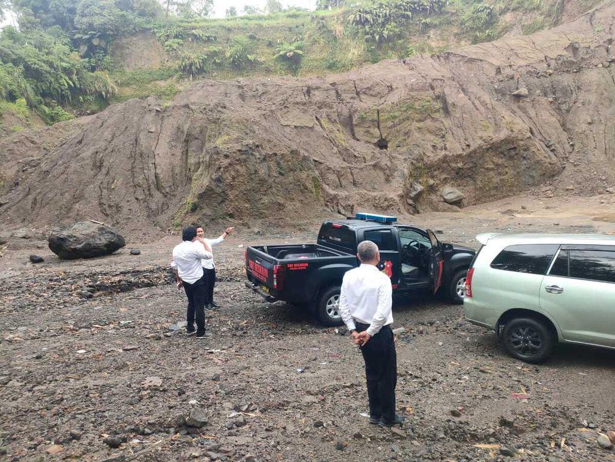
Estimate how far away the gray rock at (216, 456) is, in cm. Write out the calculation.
Edges: (205, 455), (225, 455)
Real size ≈ 15.9 cm
Size in the image = 225 - 205 = 20 px
Focal length ≈ 440 px
Depth = focal length · real size / size in the image = 440 · 15.9 / 20 = 349.8 cm
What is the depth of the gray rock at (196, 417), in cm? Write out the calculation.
Edges: (185, 419), (208, 419)
Real size ≈ 20.6 cm
Size in the image = 208 - 185 = 23 px
Depth = focal length · real size / size in the image = 440 · 20.6 / 23 = 394.1 cm
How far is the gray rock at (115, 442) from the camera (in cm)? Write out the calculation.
Edges: (103, 441), (125, 441)
Real size ≈ 17.8 cm
Size in the image = 125 - 103 = 22 px
Depth = focal length · real size / size in the image = 440 · 17.8 / 22 = 356.0 cm
